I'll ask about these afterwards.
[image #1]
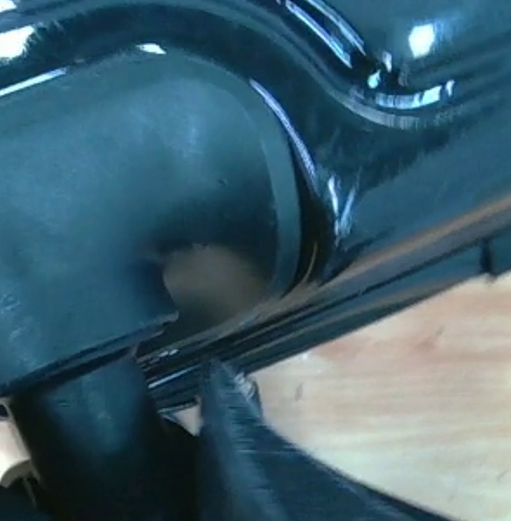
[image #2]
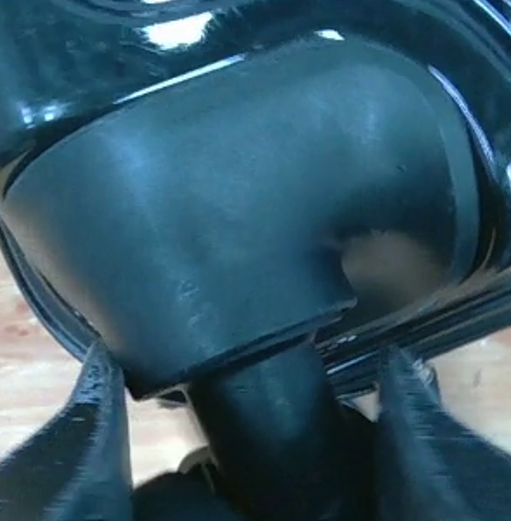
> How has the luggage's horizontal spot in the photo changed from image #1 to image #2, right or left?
Right.
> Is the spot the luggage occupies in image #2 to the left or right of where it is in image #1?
Right.
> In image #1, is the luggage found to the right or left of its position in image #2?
Left.
